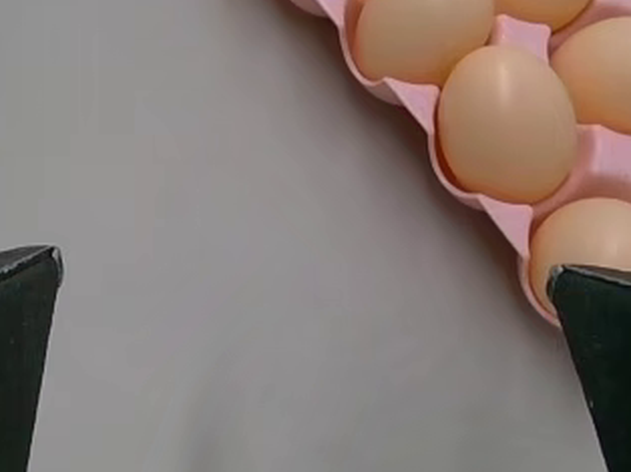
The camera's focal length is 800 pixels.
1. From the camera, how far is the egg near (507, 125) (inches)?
~8.7 inches
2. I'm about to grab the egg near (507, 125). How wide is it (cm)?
~3.8 centimetres
